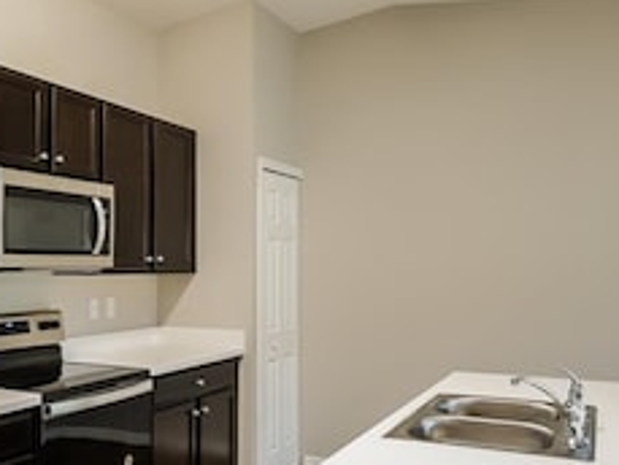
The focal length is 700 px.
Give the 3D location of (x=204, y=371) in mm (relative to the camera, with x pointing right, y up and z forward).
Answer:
(-596, -760, 3708)

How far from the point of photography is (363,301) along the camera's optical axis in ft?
14.7

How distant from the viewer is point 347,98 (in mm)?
4610

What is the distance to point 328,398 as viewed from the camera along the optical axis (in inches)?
179

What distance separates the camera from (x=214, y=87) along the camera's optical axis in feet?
13.8

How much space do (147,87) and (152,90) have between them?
0.06m

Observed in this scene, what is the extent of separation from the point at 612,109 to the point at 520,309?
3.97 feet

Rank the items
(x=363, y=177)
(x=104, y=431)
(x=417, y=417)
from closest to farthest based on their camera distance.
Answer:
(x=417, y=417)
(x=104, y=431)
(x=363, y=177)

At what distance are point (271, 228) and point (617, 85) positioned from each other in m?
2.07

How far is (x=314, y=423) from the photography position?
4.57 meters

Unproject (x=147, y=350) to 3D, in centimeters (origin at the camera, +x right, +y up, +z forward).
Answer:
(-97, -69, 394)

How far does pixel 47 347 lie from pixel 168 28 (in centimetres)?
220

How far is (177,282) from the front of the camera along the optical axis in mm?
4265

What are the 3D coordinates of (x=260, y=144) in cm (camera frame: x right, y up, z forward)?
(-32, 51, 417)

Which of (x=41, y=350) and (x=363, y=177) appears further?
(x=363, y=177)

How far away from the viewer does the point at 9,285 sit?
317cm

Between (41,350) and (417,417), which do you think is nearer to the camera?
(417,417)

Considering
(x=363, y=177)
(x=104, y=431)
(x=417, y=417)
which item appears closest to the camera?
(x=417, y=417)

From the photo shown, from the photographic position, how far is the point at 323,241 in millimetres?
4612

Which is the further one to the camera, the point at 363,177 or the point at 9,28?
the point at 363,177

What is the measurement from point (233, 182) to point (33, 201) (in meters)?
1.46

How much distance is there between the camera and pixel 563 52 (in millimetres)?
4229

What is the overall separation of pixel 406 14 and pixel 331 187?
3.77ft
